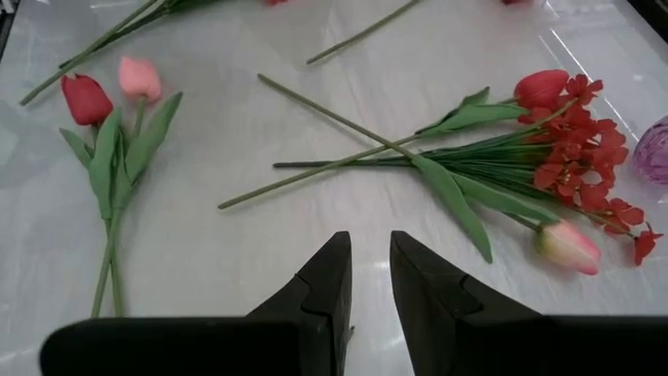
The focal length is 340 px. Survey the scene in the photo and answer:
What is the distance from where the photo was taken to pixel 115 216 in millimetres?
264

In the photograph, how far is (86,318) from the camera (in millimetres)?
237

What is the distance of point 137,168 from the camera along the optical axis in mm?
276

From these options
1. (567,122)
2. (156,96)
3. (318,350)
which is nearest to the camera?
(318,350)

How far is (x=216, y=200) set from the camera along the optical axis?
11.02 inches

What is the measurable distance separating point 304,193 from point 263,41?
193 millimetres

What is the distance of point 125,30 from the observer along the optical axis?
367 millimetres

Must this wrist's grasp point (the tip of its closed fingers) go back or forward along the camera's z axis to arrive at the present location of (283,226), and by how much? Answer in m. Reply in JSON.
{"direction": "forward", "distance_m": 0.162}

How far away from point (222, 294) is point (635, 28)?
0.53 metres

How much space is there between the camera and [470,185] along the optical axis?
0.27 metres

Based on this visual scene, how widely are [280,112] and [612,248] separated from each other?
30.7cm

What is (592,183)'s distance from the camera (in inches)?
10.68

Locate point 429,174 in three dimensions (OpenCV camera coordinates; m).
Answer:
(0.076, -0.013, 0.281)

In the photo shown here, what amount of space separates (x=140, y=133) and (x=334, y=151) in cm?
17.7

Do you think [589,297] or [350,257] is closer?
[350,257]

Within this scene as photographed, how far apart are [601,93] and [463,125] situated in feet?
0.55

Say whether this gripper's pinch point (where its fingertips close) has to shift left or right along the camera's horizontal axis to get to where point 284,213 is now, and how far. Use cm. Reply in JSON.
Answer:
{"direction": "left", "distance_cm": 5.5}

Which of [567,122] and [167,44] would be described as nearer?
[567,122]

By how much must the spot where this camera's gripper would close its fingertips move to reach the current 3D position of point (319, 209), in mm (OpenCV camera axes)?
(-26, -3, 169)

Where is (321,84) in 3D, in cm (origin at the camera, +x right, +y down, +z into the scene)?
(-1.7, -10.7, 34.1)

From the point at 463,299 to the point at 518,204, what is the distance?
22.2 centimetres

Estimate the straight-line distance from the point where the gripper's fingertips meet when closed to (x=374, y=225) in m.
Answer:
0.17

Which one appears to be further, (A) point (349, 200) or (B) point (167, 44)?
(B) point (167, 44)

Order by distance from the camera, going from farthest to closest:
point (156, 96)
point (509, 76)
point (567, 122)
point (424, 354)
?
point (509, 76)
point (156, 96)
point (567, 122)
point (424, 354)

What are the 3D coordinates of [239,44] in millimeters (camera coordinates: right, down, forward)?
(-108, -159, 365)

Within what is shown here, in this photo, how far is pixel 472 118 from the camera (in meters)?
0.31

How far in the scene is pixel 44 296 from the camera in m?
0.24
